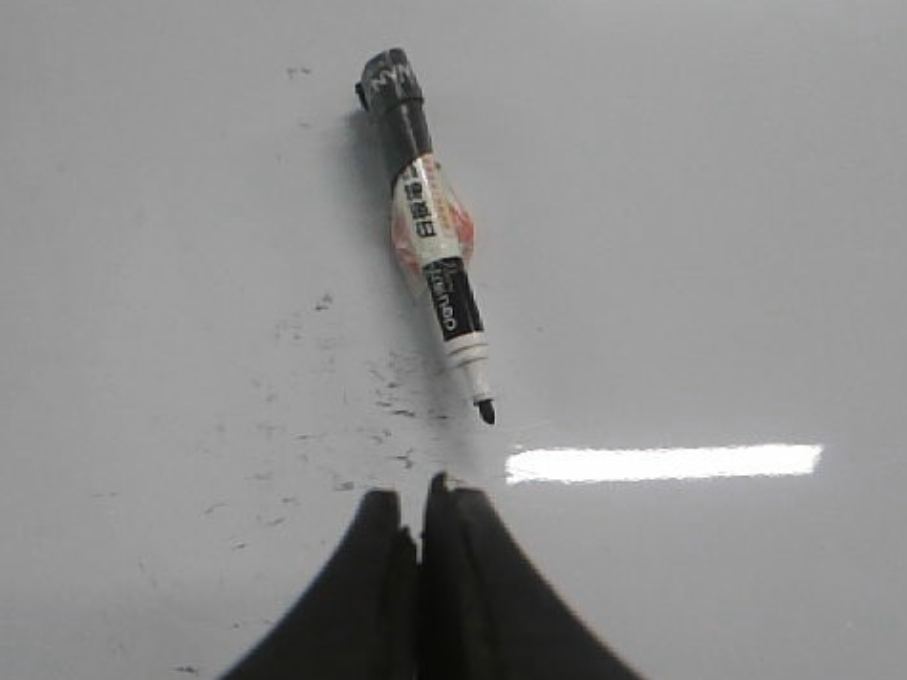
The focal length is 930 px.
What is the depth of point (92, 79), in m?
0.364
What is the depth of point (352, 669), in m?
0.077
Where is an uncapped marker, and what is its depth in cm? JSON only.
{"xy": [428, 233], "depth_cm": 32.3}
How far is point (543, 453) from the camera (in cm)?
33.4
